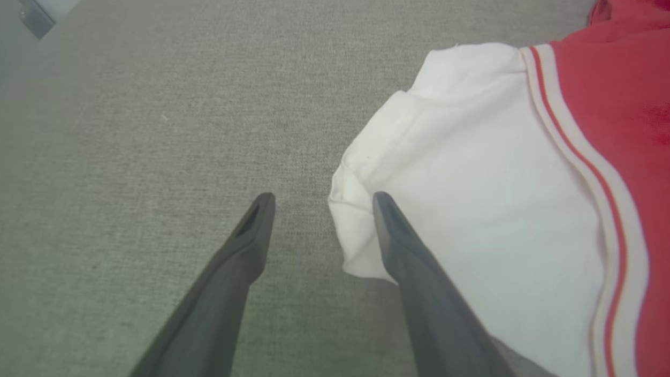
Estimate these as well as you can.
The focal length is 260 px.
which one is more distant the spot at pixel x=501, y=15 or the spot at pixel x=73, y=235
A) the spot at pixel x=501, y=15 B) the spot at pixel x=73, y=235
A
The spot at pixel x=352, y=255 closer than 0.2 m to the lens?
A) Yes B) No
A
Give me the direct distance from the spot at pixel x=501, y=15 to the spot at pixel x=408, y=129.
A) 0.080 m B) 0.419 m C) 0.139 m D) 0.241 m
C
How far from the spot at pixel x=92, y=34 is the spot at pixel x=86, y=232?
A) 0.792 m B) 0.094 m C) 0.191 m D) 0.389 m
C
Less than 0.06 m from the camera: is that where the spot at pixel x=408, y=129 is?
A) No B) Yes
A
